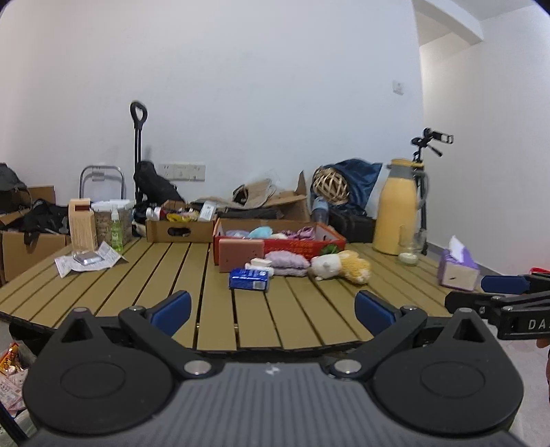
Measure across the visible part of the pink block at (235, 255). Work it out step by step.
Actual span ≈ 9.8 cm
Edges: (218, 255), (264, 255)
Apparent span = 264 - 218 = 46 px
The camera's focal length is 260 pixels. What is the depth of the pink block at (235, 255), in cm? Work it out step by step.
Depth = focal length * actual span / apparent span = 260 * 9.8 / 46 = 55.4 cm
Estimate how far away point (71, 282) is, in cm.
39.7
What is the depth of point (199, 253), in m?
0.658
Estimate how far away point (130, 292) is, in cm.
41.1
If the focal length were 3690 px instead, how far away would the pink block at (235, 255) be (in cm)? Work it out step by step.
Depth = focal length * actual span / apparent span = 3690 * 9.8 / 46 = 786.1 cm
